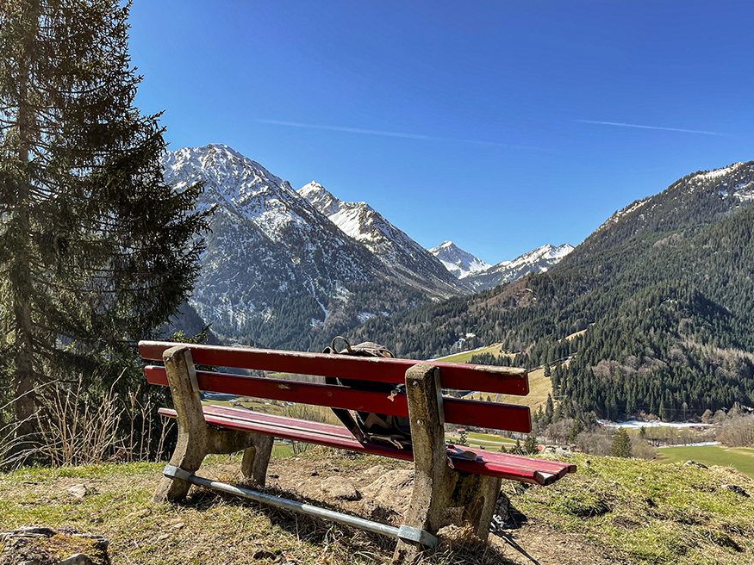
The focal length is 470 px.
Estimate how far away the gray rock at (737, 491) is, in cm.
650.6
